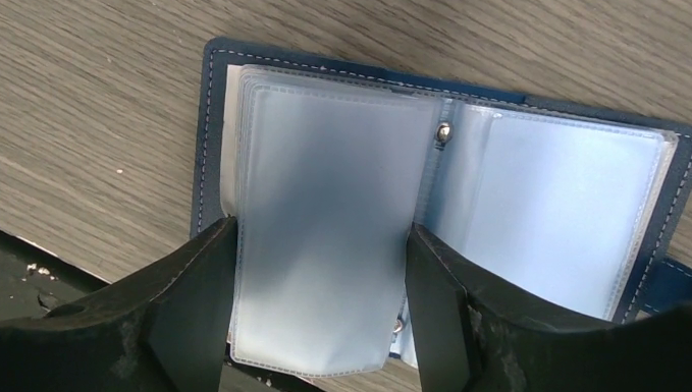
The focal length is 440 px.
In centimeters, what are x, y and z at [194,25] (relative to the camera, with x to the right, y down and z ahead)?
(-4.9, -5.5, 13.8)

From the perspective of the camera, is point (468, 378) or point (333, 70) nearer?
point (468, 378)

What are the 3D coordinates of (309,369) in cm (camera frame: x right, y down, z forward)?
(-1.3, 5.9, 15.1)

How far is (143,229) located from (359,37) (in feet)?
0.344

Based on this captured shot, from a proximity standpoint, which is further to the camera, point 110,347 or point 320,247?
point 320,247

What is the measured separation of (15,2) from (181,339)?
131 millimetres

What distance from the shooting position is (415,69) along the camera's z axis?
13.9cm

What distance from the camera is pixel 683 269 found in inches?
5.87

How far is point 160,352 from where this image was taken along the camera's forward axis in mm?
77

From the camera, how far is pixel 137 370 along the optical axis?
0.069m

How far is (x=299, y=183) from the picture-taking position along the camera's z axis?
0.131m

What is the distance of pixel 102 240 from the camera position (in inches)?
6.49

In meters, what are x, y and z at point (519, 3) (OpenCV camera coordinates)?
(0.052, -0.058, 0.131)

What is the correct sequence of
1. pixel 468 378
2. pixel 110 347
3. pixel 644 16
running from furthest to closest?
pixel 644 16
pixel 468 378
pixel 110 347

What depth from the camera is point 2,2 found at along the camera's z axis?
14.0cm

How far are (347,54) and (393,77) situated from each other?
0.055ft

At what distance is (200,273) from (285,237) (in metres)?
0.038

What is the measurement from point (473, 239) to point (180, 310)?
0.092 m

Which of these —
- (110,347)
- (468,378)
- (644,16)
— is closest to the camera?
(110,347)

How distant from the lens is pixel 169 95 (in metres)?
0.146

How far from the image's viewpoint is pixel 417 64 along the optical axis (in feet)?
0.454

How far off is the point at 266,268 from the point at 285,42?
0.236ft

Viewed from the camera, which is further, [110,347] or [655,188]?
[655,188]
